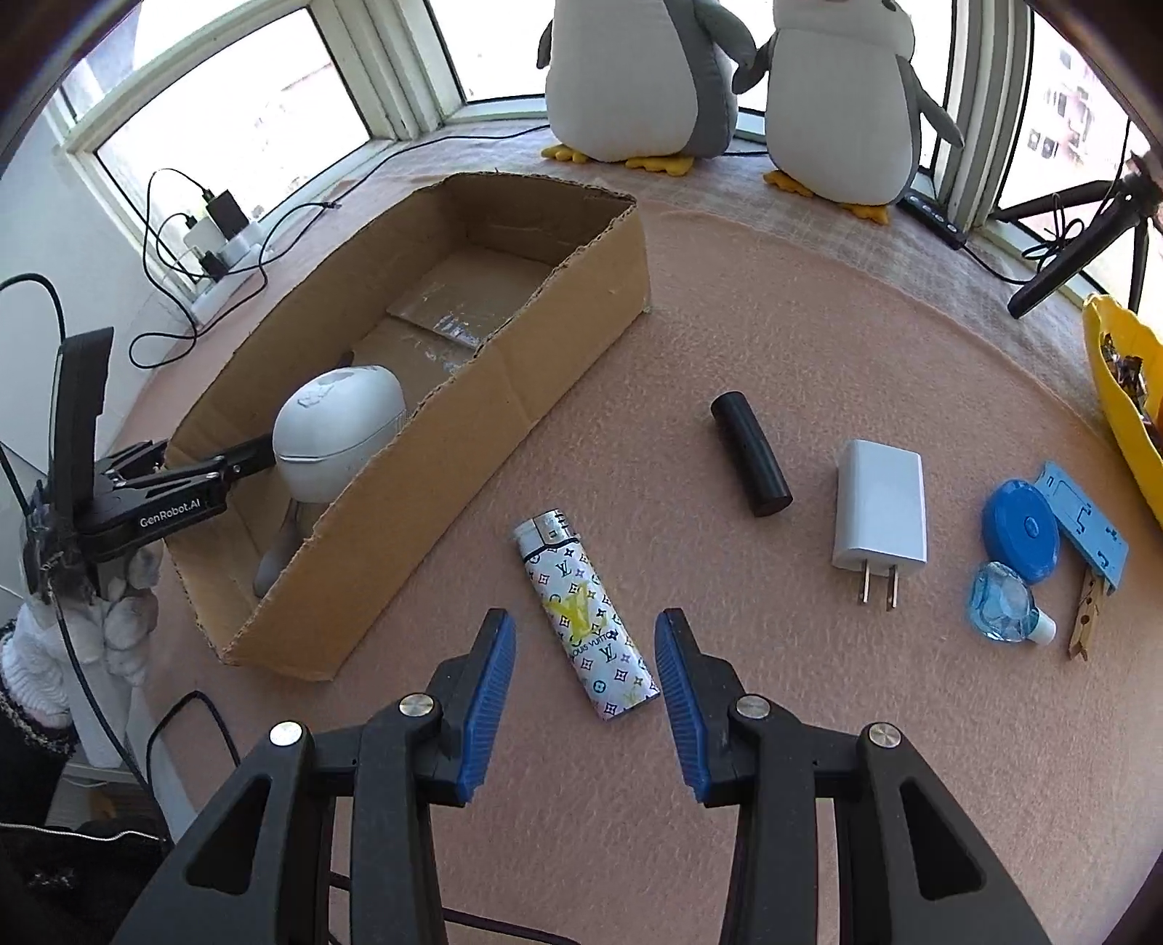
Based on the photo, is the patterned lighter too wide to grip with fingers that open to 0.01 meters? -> Yep
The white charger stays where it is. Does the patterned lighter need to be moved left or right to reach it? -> Right
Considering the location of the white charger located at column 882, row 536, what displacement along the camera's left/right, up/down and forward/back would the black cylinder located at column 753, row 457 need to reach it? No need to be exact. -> 0.04 meters right / 0.03 meters down / 0.03 meters back
